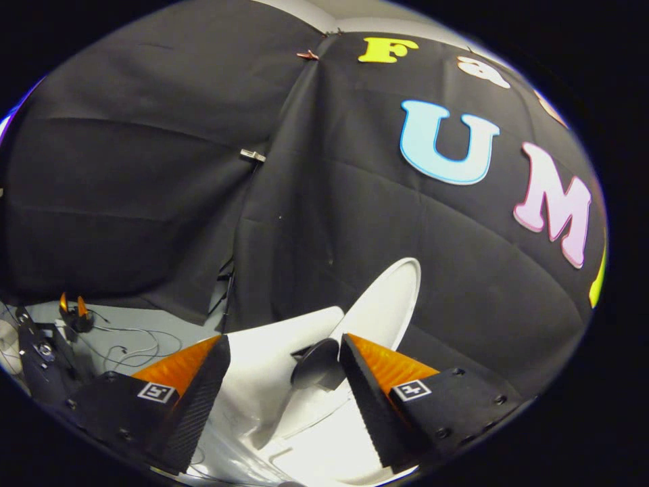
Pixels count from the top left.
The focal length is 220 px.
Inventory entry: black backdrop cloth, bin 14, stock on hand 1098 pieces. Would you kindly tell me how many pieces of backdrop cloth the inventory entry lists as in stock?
The entry lists 1098 pieces in stock.
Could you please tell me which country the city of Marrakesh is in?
Morocco
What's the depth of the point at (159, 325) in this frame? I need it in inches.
32.0 in
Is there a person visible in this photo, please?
No, there is no person visible in the photo.
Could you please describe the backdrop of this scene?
The scene is set in front of a large black fabric backdrop.
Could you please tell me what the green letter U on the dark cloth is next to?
The letter U is actually light blue rather than green, and it is next to a pink letter M.
